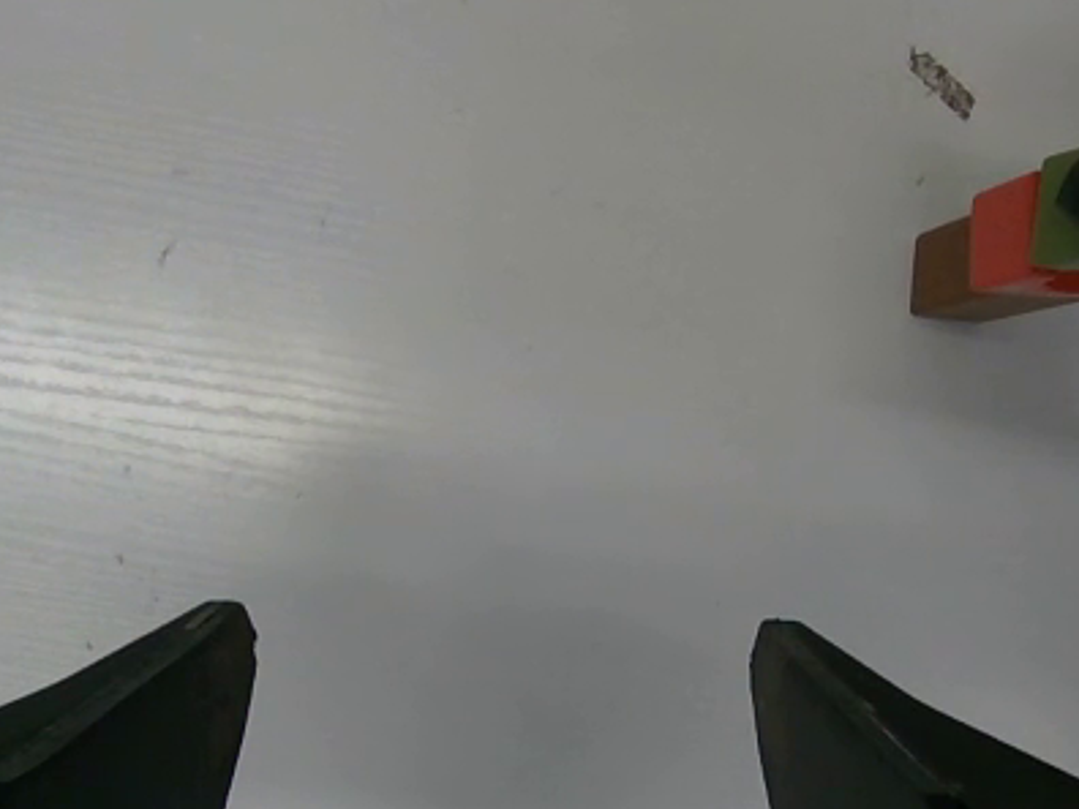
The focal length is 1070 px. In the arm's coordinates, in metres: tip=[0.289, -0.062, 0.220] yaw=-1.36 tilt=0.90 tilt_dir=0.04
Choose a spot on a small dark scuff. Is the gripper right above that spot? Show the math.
Small dark scuff: pixel (925, 66)
Where the gripper would land: (391, 561)
Offset right in the image ≈ 0.189 m
Offset up in the image ≈ 0.179 m
Image right, in the arm's axes = (cos(yaw), sin(yaw)) = (cos(-1.36), sin(-1.36)) = (0.209, -0.978)
Image up, in the arm's axes = (-sin(yaw), cos(yaw)) = (0.978, 0.209)
Move = offset right × image right + offset up × image up = 0.189 × (0.209, -0.978) + 0.179 × (0.978, 0.209) = (0.215, -0.147) m
Target = tip + move = (0.289, -0.062) + (0.215, -0.147) = (0.504, -0.209) m
Length of the move = √(0.215² + (-0.147)²) = 0.260 m
Lined up (within 0.02 m)? 0.260 ≥ 0.02, so no
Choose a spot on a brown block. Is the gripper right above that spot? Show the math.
Brown block: pixel (941, 292)
Where the gripper would land: (391, 561)
Offset right in the image ≈ 0.184 m
Offset up in the image ≈ 0.094 m
Image right, in the arm's axes = (cos(yaw), sin(yaw)) = (cos(-1.36), sin(-1.36)) = (0.209, -0.978)
Image up, in the arm's axes = (-sin(yaw), cos(yaw)) = (0.978, 0.209)
Move = offset right × image right + offset up × image up = 0.184 × (0.209, -0.978) + 0.094 × (0.978, 0.209) = (0.130, -0.160) m
Target = tip + move = (0.289, -0.062) + (0.130, -0.160) = (0.419, -0.222) m
Length of the move = √(0.130² + (-0.160)²) = 0.206 m
Lined up (within 0.02 m)? 0.206 ≥ 0.02, so no
